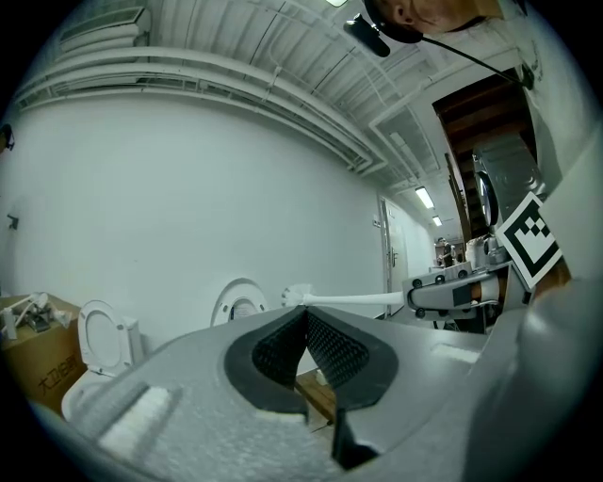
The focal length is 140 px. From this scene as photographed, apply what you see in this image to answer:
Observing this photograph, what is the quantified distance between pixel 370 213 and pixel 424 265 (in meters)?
2.986

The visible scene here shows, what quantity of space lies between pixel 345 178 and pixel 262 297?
1703 millimetres

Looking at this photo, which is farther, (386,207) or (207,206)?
(386,207)

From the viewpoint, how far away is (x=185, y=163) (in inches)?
30.84

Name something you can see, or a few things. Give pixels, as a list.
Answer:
- brush [349, 300]

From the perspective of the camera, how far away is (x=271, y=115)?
1117 mm

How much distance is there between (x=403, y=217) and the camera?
9.037ft

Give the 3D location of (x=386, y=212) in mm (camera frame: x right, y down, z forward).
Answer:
(1442, -453, 2222)

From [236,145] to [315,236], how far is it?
3.522 ft

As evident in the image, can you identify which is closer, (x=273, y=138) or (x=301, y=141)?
(x=273, y=138)

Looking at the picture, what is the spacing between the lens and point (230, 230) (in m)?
0.911

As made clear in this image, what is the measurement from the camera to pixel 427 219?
13.005 ft

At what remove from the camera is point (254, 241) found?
993 mm

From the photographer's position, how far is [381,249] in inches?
78.46

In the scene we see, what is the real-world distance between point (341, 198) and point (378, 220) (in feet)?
2.849

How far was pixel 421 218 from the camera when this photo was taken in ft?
12.424

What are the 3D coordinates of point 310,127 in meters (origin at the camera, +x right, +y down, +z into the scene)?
(0.085, -1.263, 1.371)

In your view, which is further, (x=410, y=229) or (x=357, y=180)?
(x=410, y=229)
